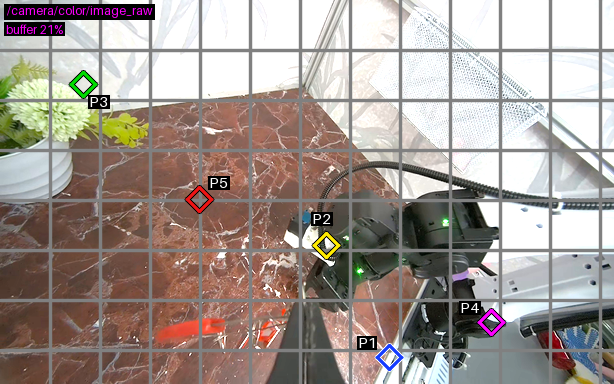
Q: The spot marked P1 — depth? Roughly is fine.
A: 425 millimetres
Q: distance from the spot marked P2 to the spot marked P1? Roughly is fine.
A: 279 millimetres
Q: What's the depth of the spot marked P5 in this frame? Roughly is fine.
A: 433 millimetres
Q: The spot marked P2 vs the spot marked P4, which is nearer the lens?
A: the spot marked P2
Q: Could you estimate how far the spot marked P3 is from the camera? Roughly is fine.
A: 426 millimetres
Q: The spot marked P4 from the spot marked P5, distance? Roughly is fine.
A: 591 millimetres
